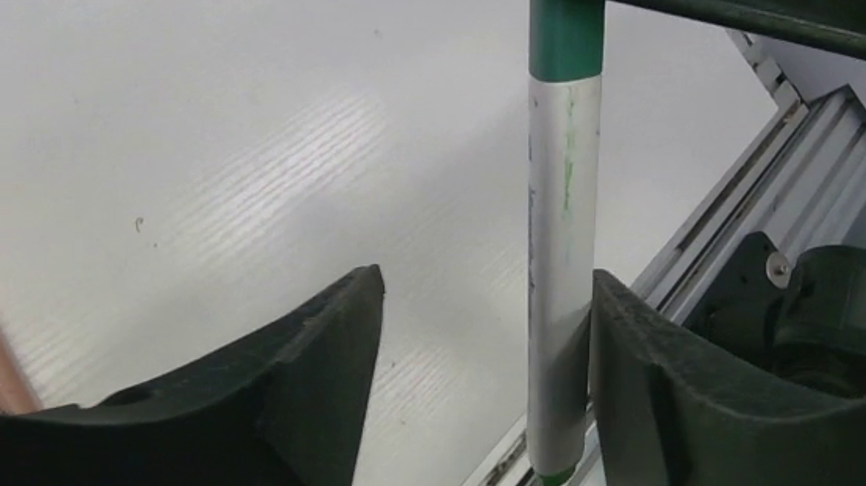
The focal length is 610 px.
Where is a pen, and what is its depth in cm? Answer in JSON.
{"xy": [568, 22], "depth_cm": 9.5}
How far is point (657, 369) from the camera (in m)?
0.08
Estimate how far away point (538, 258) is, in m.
0.11
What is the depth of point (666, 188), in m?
0.47
